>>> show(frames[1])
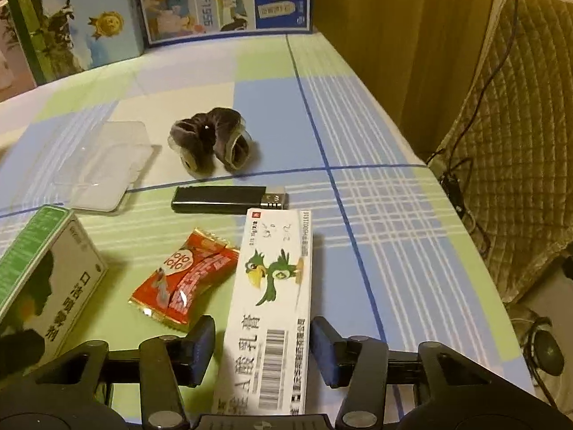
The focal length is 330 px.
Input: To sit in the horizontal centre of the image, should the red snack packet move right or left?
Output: Right
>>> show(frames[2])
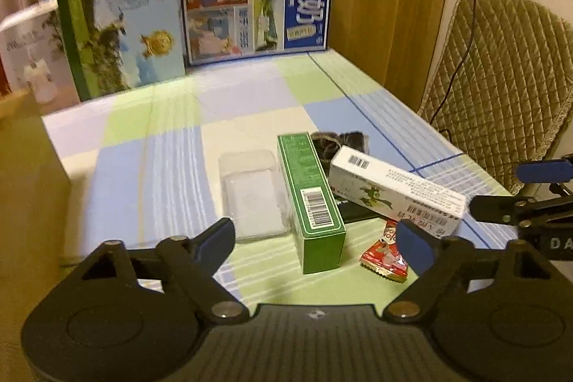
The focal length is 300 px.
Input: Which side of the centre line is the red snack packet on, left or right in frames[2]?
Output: Right
